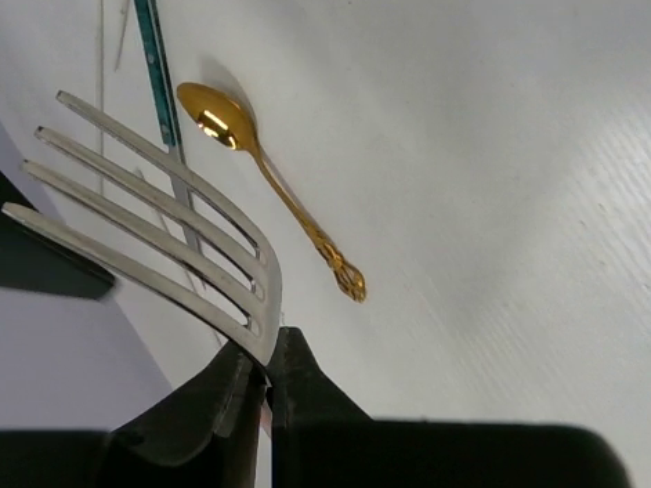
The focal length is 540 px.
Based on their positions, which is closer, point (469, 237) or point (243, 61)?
point (469, 237)

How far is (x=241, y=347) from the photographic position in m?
0.119

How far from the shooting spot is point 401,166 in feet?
0.867

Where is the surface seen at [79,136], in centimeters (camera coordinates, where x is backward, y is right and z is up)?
(-47.6, -22.1, 9.7)

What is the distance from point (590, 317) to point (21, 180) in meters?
0.603

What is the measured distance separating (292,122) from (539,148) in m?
0.133

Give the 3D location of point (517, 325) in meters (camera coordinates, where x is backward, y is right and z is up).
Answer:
(-0.258, 0.090, -0.039)

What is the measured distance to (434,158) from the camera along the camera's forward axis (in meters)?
0.251

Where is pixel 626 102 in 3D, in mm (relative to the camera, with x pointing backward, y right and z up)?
(-193, 102, 48)

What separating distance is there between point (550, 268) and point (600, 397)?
0.210 ft

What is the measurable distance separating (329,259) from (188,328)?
0.734ft

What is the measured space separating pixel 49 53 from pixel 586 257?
0.443m

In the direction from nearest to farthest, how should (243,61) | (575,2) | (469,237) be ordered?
(575,2), (469,237), (243,61)

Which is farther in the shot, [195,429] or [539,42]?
[539,42]

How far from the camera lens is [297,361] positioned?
0.112 m

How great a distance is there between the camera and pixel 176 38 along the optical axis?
1.096 ft

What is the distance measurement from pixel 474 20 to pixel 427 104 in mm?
39

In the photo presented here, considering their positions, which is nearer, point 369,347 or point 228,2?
point 228,2

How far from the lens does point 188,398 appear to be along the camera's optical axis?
0.090m

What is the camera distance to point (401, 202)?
0.273m

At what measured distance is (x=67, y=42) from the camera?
424 mm

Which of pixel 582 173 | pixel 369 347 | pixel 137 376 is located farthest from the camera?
pixel 137 376

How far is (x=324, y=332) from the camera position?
35.8cm
